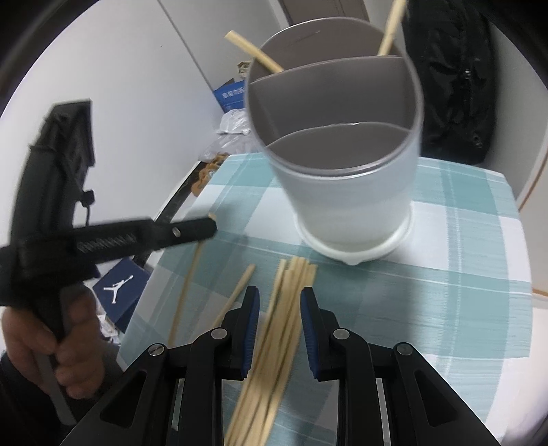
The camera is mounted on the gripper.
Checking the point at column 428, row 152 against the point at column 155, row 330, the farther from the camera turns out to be the point at column 428, row 152.
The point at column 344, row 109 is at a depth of one hundred twenty-two millimetres.
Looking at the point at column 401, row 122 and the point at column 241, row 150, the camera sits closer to the point at column 401, row 122.
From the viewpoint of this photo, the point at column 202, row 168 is one thousand one hundred forty-seven millimetres away.
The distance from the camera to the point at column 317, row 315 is ninety-four millimetres.
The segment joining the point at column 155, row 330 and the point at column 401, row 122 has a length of three hundred ten millimetres.
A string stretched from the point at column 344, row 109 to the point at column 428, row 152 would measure three hundred forty-seven millimetres.
